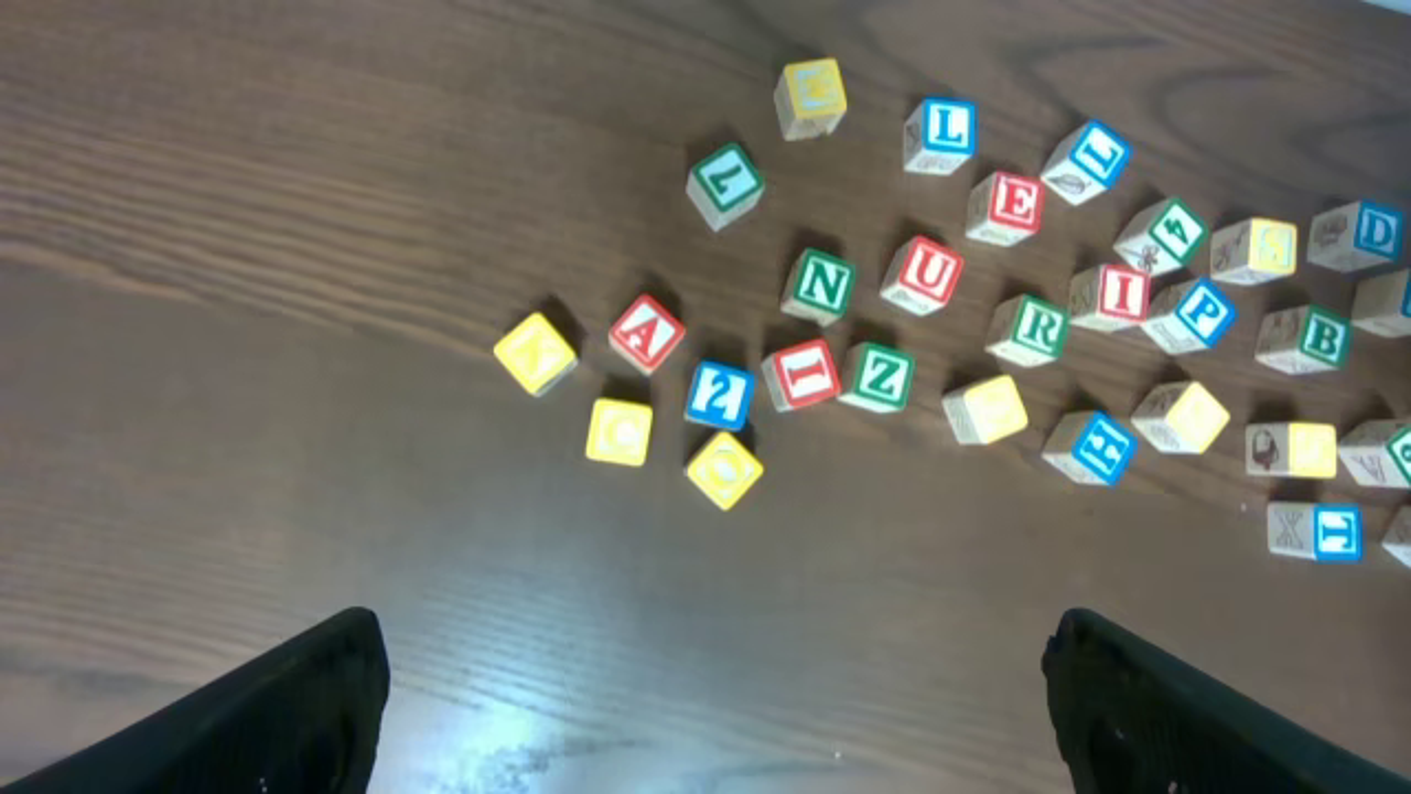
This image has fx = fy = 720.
If the robot picked up the wooden block near (536, 353), which horizontal direction would it need to carry it to reach the wooden cube near (1182, 417)?
1. right
2. left
1. right
Is the wooden block near (536, 353) narrow enough to fit between fingers that open to 0.78 inches?
1. No
2. Yes
1. No
